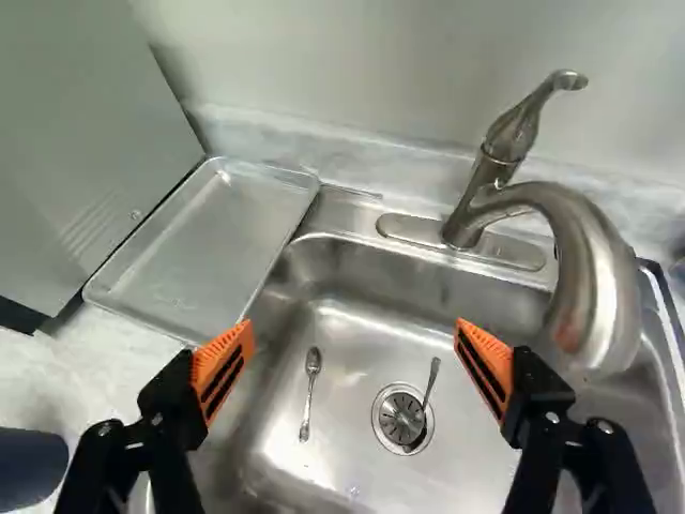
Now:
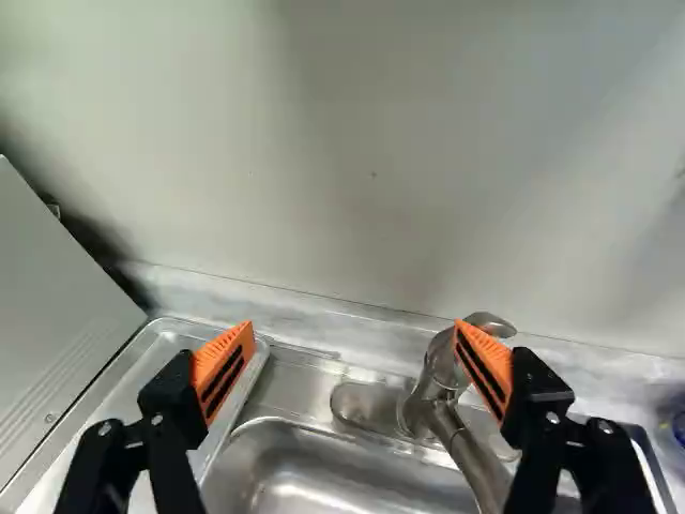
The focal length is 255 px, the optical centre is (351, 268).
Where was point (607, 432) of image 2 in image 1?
on the gripper
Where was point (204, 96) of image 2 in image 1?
out of view
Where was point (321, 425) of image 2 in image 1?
[367, 241]
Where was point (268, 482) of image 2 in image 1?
[313, 306]
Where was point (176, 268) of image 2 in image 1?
[229, 103]
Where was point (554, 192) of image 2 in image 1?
out of view
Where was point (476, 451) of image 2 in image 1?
[528, 182]
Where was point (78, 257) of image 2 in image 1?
[149, 63]
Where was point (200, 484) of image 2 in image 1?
[271, 266]
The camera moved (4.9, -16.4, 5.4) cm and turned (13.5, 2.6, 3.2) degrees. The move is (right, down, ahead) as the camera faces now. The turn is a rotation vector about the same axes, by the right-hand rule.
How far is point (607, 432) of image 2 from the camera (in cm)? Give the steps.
Match in image 1: it moves with the camera, so can't triangulate
Estimated depth ~ 9.5 cm
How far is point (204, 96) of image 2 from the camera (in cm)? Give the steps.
Match in image 1: out of view, so can't triangulate
Estimated depth ~ 22.4 cm
